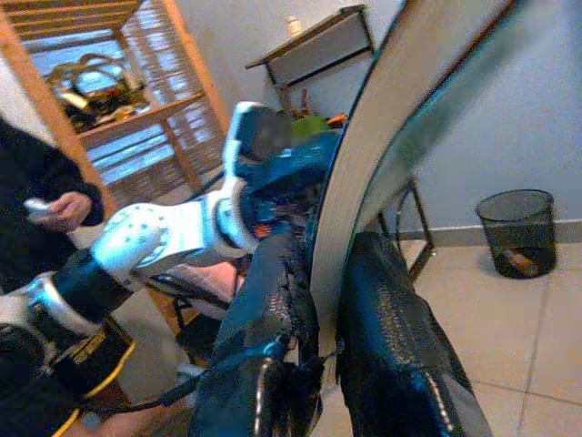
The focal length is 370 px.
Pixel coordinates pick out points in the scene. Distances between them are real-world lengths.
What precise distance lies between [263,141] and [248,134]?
13 mm

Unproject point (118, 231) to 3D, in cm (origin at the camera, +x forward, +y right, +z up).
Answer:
(29.9, -14.0, -1.2)

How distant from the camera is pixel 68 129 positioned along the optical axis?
3.557ft

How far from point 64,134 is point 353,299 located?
4.047 ft

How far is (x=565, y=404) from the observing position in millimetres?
869

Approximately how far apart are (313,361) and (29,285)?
0.332m

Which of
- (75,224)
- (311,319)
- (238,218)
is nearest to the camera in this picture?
(311,319)

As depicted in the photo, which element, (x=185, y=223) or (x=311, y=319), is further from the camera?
(x=185, y=223)

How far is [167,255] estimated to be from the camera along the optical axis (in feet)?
0.973

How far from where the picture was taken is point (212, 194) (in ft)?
0.940

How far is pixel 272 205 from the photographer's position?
0.802 ft

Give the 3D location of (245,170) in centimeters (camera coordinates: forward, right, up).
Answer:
(27.2, -3.3, 3.4)

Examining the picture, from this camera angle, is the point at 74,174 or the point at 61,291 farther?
the point at 74,174

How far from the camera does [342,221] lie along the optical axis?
0.219 ft

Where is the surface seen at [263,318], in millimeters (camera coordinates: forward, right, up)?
(62, -5, -17)

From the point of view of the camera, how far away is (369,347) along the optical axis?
6.1 centimetres

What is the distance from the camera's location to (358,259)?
0.246 feet

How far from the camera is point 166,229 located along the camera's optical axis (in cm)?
30.2

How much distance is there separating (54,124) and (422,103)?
1.240m

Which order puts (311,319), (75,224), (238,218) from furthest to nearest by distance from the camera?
(75,224), (238,218), (311,319)

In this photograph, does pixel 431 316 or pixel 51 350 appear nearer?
pixel 431 316

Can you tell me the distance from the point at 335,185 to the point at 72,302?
30.7 cm
